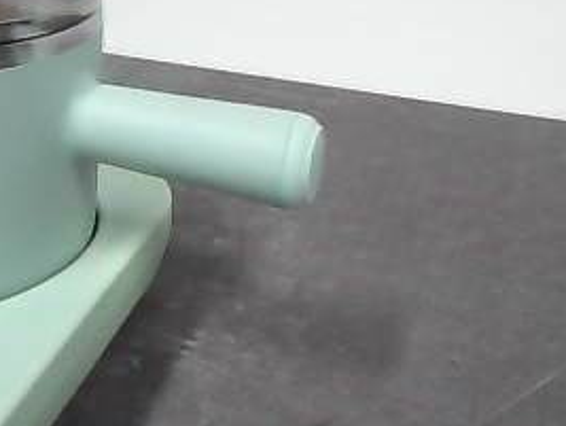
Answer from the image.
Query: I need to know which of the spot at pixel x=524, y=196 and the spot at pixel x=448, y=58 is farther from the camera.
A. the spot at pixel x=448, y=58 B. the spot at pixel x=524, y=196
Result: A
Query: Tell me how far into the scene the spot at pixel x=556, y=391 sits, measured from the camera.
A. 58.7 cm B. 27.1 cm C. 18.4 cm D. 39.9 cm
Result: D
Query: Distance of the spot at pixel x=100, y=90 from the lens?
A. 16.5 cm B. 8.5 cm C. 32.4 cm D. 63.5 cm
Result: C
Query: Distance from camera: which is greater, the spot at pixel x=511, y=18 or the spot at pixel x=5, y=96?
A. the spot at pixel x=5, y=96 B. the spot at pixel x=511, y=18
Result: B
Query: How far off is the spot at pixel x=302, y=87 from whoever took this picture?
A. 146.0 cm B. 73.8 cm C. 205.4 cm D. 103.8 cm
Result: B
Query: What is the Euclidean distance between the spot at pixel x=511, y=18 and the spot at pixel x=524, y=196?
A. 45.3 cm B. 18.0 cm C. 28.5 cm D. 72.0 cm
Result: B
